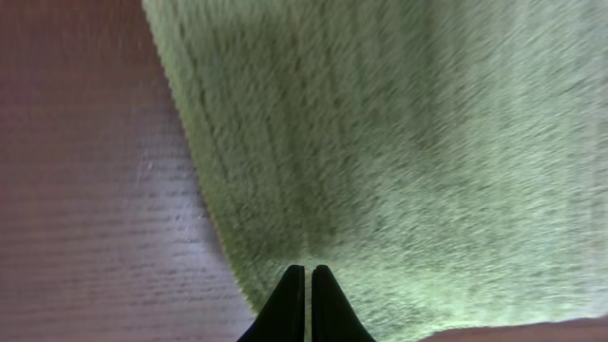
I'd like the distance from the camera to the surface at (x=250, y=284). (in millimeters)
110 millimeters.
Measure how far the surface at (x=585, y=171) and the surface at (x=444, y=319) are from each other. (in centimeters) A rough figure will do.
7 centimeters.
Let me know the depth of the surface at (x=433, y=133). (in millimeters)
98 millimeters.
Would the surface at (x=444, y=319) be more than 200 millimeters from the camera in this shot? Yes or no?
No.
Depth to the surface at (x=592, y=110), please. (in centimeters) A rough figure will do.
10 centimeters.
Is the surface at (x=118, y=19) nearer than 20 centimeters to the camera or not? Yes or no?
Yes.
